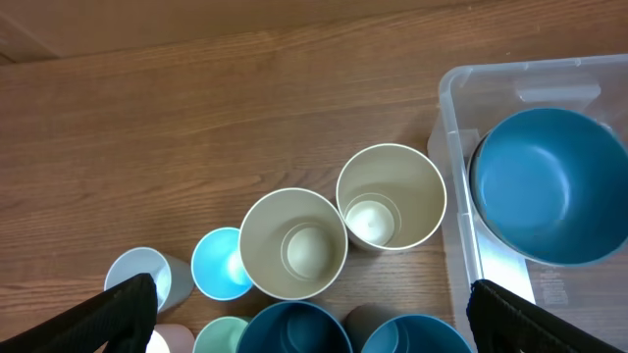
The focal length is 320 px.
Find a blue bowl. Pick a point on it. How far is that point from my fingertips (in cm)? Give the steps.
Where the fingertips would meet: at (312, 290), depth ≈ 9.5 cm
Blue bowl: at (550, 165), depth ≈ 38.6 cm
Ahead = object depth - fingertip depth = 38.6 - 9.5 = 29.1 cm
Right of the fingertips ≈ 28.9 cm
Down from the fingertips ≈ -4.9 cm
Straight-line distance = √(ahead² + right² + down²) = √(29.1² + 28.9² + (-4.9)²) = 41.3 cm
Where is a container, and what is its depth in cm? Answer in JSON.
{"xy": [487, 92], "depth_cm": 35.6}
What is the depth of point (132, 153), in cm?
48.6
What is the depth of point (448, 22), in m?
0.506
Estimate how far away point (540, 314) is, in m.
0.070
